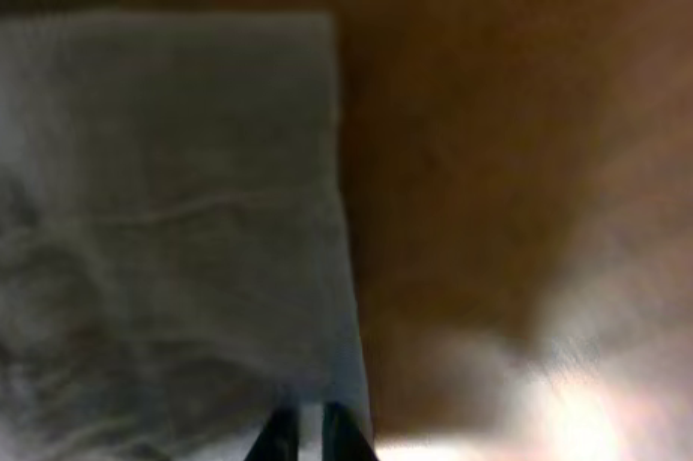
> How far to the left or right of where the gripper is pointing is the grey cloth at pixel (92,301), in mm? Answer in a sentence.
Relative to the jaws, the side-to-side position of the grey cloth at pixel (92,301) is 42mm left.
> In the wrist camera, up or down from the end effector centerline, how far is the grey cloth at pixel (92,301), in mm? Answer in a sentence.
In the tool frame, the up-or-down offset from the tool line to the grey cloth at pixel (92,301) is 26mm up.
> Along the tool's pointing axis, how far past the tip is the grey cloth at pixel (92,301), in mm? Answer in a sentence.
The gripper's remaining advance to be level with the grey cloth at pixel (92,301) is 12mm.
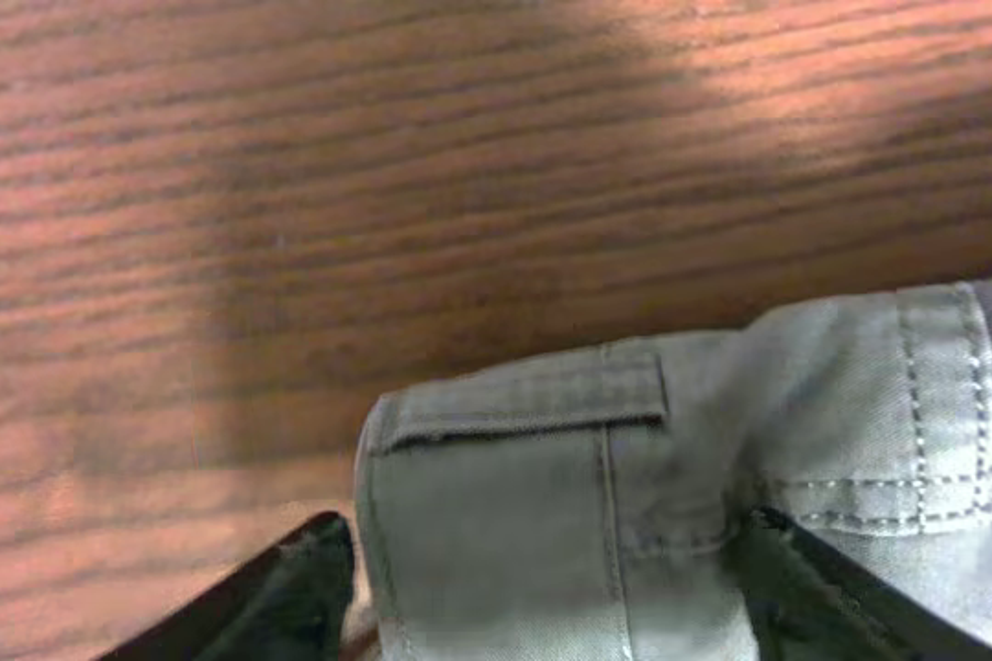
> How far to the left or right of where the gripper is pointing is the grey cloth at pixel (908,414), in mm? Answer in a sentence.
Relative to the jaws, the side-to-side position of the grey cloth at pixel (908,414) is 58mm right.
> In the wrist camera, up or down from the end effector centerline, how far is the grey cloth at pixel (908,414), in mm? Answer in a sentence.
In the tool frame, the up-or-down offset from the tool line to the grey cloth at pixel (908,414) is 19mm up.
> Along the tool's pointing axis, how far past the tip is the grey cloth at pixel (908,414), in mm? Answer in a sentence.
The gripper's remaining advance to be level with the grey cloth at pixel (908,414) is 8mm.
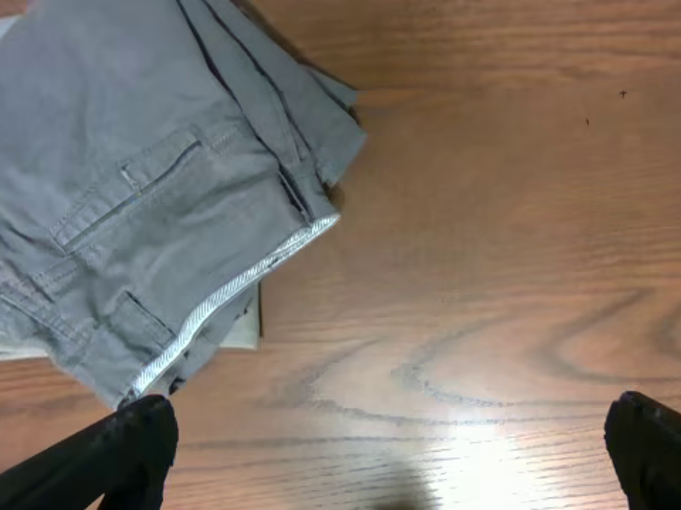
> How far to the left or right of where the gripper is pointing is the grey cloth at pixel (145,142), in mm? Answer in a sentence.
Relative to the jaws, the side-to-side position of the grey cloth at pixel (145,142) is 174mm left.
> In the wrist camera, up or down from the end effector centerline, how far is the grey cloth at pixel (145,142), in mm? Answer in a sentence.
In the tool frame, the up-or-down offset from the tool line to the grey cloth at pixel (145,142) is 2mm up.
> Along the tool's pointing axis, how far past the tip is the grey cloth at pixel (145,142), in mm? Answer in a sentence.
The gripper's remaining advance to be level with the grey cloth at pixel (145,142) is 253mm.
